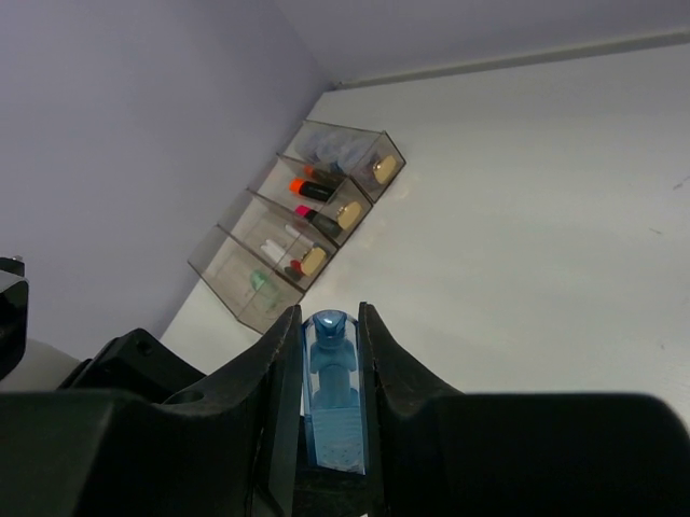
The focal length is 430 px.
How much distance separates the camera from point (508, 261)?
43.5cm

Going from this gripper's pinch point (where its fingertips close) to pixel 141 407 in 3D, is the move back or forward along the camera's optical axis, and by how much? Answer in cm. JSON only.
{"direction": "back", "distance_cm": 11.4}

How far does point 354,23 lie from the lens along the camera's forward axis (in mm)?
731

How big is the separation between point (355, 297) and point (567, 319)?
23.9 centimetres

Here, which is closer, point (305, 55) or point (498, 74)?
point (498, 74)

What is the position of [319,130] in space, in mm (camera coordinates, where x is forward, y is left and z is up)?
(687, 44, 211)

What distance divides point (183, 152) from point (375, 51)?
385 mm

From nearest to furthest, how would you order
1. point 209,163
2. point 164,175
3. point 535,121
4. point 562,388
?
point 562,388
point 535,121
point 164,175
point 209,163

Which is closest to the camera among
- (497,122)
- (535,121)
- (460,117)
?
(535,121)

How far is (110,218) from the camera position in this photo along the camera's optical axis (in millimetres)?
673

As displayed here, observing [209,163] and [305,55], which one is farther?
[305,55]

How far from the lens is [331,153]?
63.2 centimetres

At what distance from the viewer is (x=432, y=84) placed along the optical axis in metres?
0.674

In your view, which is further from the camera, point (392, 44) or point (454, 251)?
point (392, 44)

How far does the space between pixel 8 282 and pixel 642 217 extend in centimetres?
45.5

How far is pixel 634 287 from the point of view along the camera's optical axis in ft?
1.168

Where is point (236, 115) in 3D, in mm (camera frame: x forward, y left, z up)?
(775, 202, 267)

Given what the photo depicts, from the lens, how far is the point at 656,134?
41.7 cm

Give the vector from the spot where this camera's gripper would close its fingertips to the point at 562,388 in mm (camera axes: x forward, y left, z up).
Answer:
(198, -182, -85)

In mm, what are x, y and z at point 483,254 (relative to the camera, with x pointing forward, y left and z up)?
(455, -146, 8)

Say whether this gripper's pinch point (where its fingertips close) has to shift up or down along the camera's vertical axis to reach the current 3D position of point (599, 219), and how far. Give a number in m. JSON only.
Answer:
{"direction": "up", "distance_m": 0.060}

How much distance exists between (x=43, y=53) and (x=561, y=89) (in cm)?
68.3

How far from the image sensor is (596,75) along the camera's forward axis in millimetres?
497

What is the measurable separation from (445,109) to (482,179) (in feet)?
0.553

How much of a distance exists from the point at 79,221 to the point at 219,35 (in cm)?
38.7

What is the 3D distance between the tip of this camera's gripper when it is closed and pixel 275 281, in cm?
40.6

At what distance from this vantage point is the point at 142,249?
0.716 meters
